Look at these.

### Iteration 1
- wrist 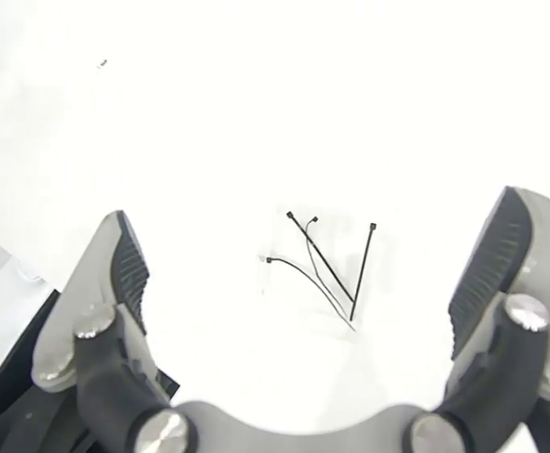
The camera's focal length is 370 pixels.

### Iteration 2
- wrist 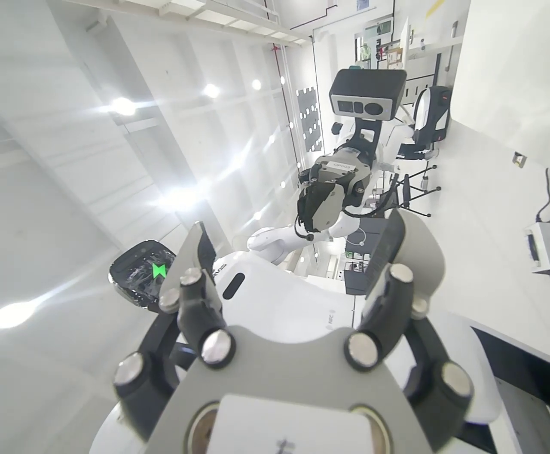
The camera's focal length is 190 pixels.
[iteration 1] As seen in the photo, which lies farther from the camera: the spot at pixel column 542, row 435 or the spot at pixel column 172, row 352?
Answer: the spot at pixel column 172, row 352
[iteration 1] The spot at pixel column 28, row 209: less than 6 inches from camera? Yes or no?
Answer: no

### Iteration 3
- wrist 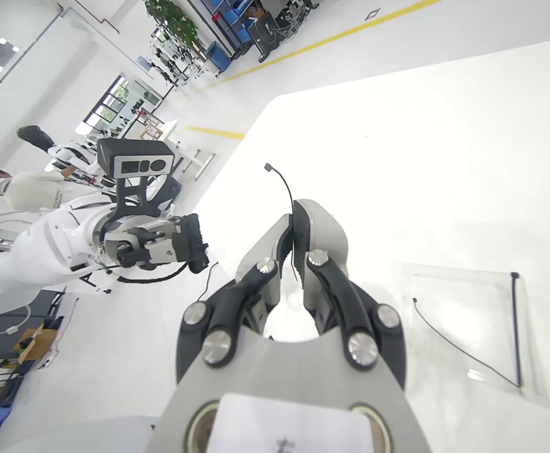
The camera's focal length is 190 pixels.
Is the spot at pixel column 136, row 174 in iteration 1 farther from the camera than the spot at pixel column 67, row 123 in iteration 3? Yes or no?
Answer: no
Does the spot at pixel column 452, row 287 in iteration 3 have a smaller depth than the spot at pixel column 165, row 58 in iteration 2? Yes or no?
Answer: yes
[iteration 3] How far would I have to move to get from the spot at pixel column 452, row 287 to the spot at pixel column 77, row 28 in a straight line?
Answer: 324 inches
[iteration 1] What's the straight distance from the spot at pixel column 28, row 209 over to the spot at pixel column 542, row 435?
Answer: 17 inches
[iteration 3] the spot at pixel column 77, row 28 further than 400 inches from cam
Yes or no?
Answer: no
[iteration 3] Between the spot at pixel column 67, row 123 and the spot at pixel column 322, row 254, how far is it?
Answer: 313 inches
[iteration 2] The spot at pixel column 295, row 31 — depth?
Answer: 251 inches
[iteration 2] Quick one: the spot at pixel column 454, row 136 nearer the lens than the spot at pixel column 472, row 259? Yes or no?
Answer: no
